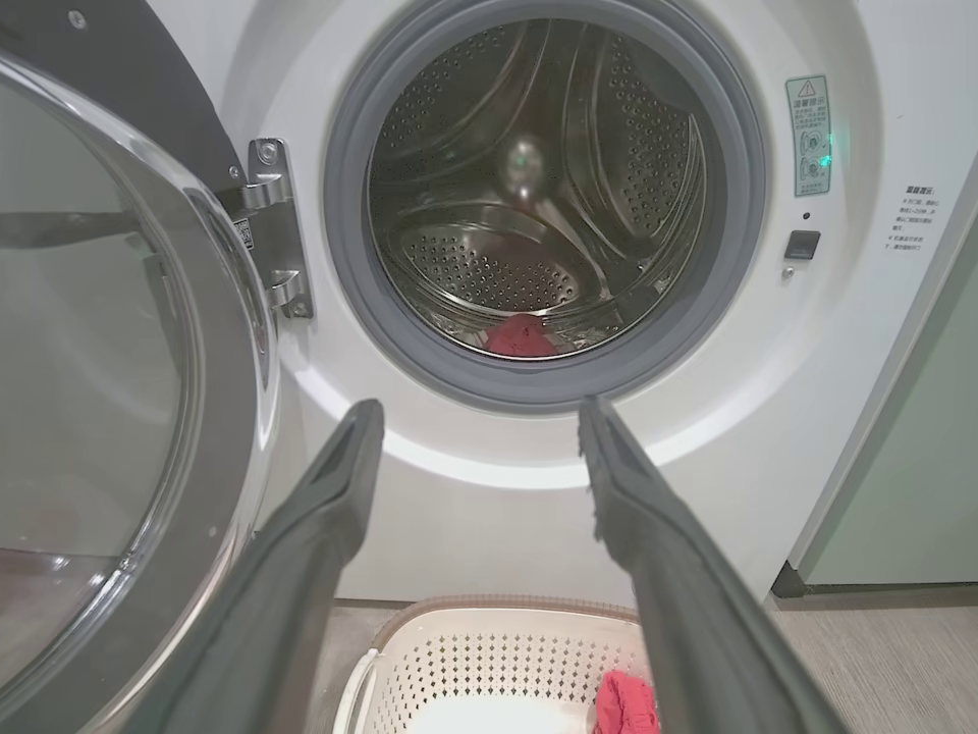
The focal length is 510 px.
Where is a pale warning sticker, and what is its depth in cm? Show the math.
Location: (807, 135)
Edges: (805, 76), (816, 194)
Size in pixels = sqrt((816 - 805)**2 + (194 - 76)**2) = 119 px
True size ~ 8.2 cm
Distance = focal length * true size / size in pixels = 510 * 8.2 / 119 = 35.1 cm
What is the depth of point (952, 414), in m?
0.451
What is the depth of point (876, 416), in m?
0.464
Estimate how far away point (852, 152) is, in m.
0.346
